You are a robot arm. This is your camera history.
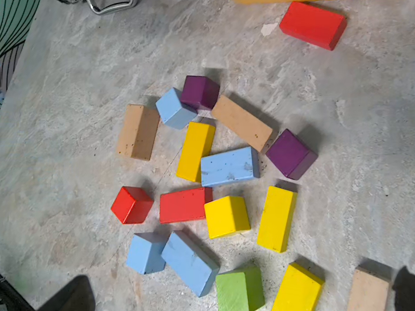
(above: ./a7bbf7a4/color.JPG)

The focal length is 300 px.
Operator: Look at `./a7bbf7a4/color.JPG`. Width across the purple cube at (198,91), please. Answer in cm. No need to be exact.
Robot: 4
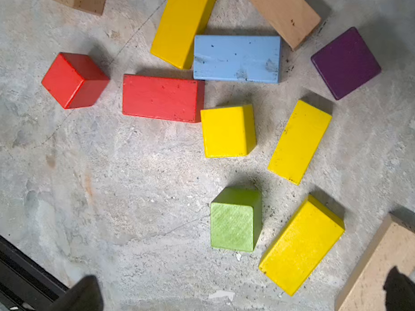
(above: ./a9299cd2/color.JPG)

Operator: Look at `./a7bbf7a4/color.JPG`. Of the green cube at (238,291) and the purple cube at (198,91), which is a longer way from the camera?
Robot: purple cube
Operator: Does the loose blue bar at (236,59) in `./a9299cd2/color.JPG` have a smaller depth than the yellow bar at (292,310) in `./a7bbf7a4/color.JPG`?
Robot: Yep
